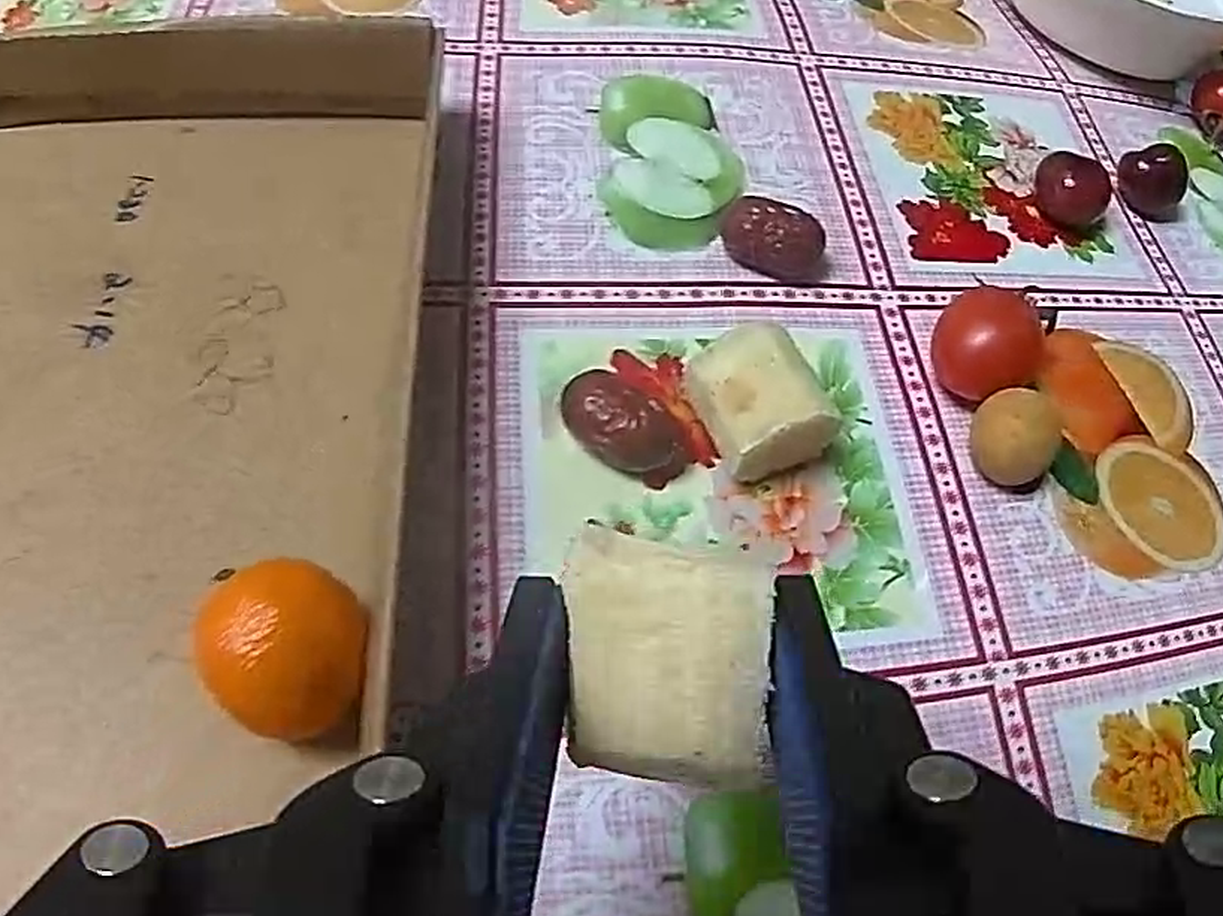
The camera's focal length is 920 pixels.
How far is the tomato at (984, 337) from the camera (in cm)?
25.9
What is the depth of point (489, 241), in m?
0.27
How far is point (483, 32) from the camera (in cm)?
33.5
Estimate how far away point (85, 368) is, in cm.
21.7
